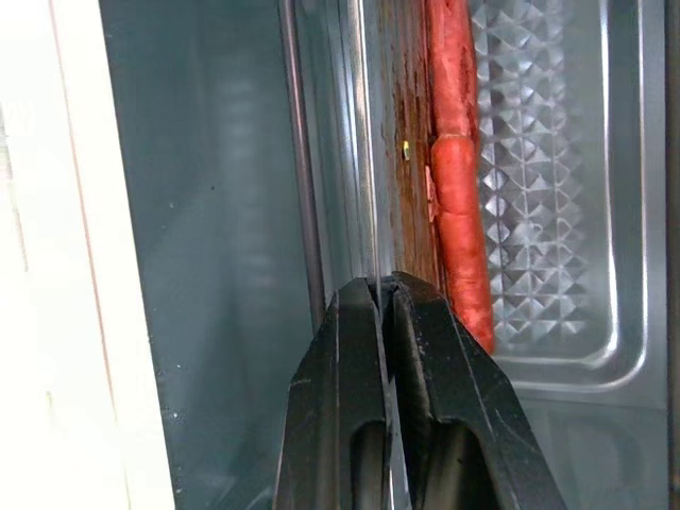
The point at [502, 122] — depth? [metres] 0.210 m
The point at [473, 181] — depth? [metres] 0.157 m
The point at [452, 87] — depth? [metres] 0.161 m
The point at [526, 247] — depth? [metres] 0.212 m
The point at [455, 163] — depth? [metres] 0.153 m
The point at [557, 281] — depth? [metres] 0.211 m
